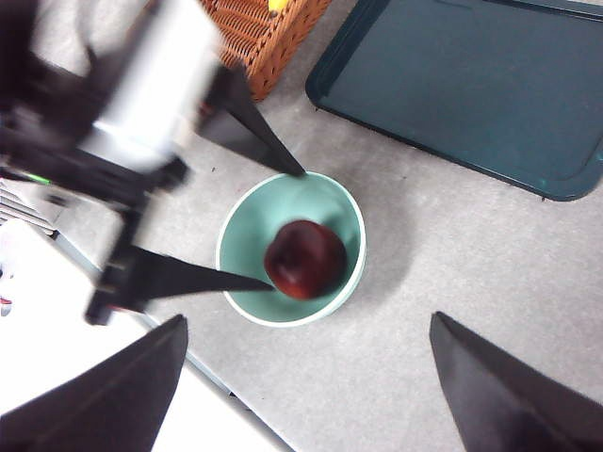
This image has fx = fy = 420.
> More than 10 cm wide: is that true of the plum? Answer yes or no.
No.
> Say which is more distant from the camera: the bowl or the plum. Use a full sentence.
In this photo, of the bowl and the plum, the more distant one is the bowl.
